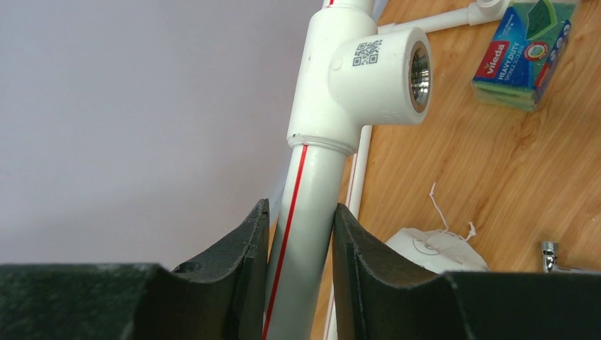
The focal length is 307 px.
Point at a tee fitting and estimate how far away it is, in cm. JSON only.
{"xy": [369, 70], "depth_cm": 11.0}
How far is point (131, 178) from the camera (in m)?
0.467
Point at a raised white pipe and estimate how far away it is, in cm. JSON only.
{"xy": [300, 235], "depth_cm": 12.3}
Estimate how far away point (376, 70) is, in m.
0.109
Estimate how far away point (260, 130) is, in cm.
58.9
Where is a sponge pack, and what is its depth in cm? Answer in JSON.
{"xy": [525, 57], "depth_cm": 37.9}
